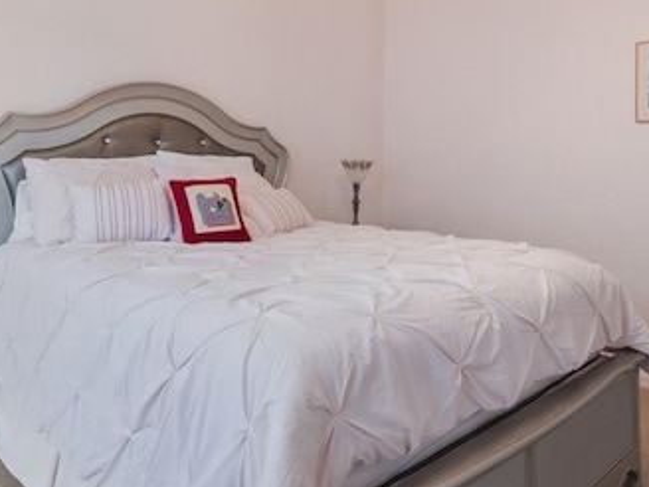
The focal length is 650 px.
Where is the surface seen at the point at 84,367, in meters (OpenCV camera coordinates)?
(-0.67, 0.34, 1.90)

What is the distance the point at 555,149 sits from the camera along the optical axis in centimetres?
359

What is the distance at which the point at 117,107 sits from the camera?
3305mm

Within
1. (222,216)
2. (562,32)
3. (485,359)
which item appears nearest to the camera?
(485,359)

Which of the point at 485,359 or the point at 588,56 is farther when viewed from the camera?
the point at 588,56

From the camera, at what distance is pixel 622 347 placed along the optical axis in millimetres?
2309

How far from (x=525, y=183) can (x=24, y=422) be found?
2789 mm

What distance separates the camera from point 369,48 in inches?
172

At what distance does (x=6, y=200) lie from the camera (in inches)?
119

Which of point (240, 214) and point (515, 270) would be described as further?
point (240, 214)

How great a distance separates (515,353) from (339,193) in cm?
272

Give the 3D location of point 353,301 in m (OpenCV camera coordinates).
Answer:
(0.08, 0.14, 1.65)

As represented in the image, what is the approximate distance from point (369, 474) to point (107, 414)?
72cm

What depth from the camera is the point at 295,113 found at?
4.06m

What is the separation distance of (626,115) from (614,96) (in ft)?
0.42

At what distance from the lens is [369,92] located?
14.5 feet

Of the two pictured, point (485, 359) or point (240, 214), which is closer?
point (485, 359)

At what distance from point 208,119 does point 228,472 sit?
2.58 metres

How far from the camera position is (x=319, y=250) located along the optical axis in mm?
2574

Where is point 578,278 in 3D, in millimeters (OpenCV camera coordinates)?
(845, 112, 2111)

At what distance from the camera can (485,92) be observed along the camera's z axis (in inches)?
153

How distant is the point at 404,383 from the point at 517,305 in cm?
53

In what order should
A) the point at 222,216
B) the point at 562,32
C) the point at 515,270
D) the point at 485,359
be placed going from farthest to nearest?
the point at 562,32
the point at 222,216
the point at 515,270
the point at 485,359
